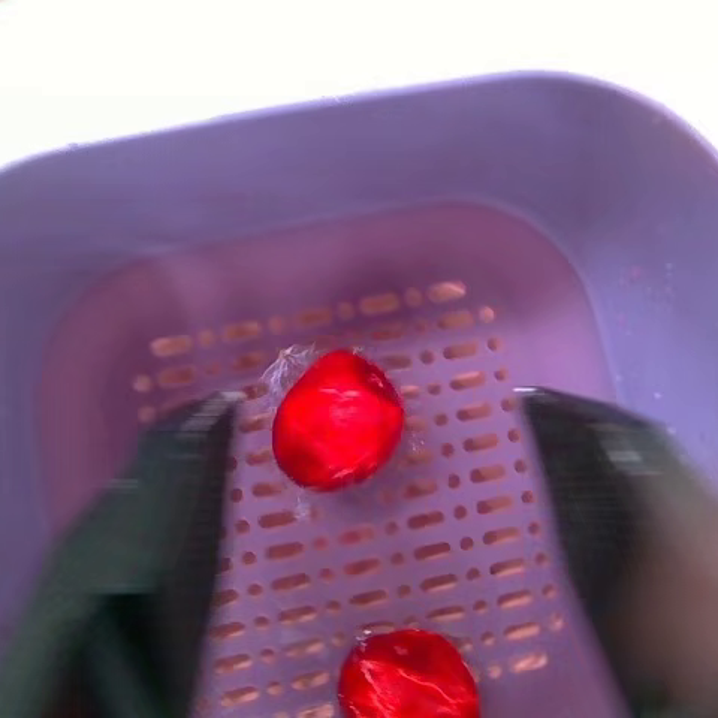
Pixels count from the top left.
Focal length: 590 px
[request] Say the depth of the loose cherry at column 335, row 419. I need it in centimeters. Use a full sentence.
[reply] In this image, the depth of the loose cherry at column 335, row 419 is roughly 12.0 centimeters.
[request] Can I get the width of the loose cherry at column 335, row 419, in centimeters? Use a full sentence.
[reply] To fit around the loose cherry at column 335, row 419, the fingers should spread 3.0 centimeters.
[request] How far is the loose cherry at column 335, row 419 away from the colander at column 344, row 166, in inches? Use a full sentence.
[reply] The direct distance between the loose cherry at column 335, row 419 and the colander at column 344, row 166 works out to 1.9 inches.
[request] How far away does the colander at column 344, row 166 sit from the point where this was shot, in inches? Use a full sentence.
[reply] In camera coordinates, the colander at column 344, row 166 has a depth of 4.1 inches.
